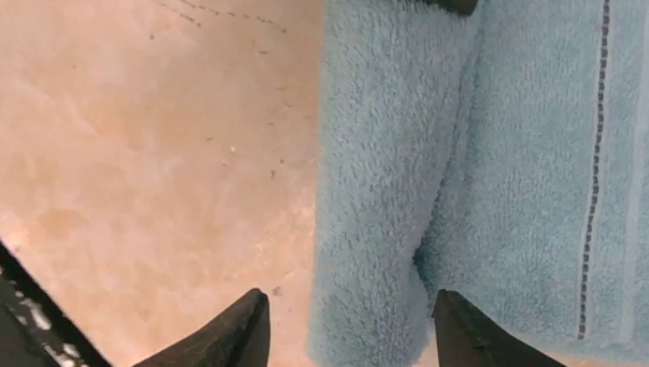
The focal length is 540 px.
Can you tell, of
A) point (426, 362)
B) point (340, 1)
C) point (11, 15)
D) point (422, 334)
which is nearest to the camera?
point (340, 1)

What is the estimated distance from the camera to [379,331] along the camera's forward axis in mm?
176

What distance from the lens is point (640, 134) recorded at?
0.183 metres

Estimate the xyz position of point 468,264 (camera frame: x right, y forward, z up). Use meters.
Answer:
(0.055, 0.198, -0.031)

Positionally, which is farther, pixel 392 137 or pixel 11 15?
pixel 11 15

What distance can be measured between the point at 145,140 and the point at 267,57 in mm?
64

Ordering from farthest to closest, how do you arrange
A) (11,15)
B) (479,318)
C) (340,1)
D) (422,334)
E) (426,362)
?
1. (11,15)
2. (426,362)
3. (422,334)
4. (340,1)
5. (479,318)

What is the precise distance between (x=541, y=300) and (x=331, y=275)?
8.1 centimetres

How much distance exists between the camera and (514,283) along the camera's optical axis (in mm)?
193

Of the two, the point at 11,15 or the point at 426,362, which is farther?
the point at 11,15

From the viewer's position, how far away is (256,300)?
0.134 metres

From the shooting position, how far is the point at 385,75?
16.7 cm

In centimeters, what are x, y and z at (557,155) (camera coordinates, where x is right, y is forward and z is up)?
(8.5, 18.9, 1.0)

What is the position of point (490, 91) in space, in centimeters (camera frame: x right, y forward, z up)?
(6.1, 19.4, 3.4)

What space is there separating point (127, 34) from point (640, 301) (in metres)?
0.229

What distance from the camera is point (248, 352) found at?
0.118 m

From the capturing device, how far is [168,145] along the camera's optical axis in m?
0.236

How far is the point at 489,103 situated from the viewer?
0.194 meters

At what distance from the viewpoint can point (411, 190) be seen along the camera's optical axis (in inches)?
6.82

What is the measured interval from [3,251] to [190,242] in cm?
9.2

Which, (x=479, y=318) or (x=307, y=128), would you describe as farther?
(x=307, y=128)

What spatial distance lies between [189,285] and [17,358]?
94 mm
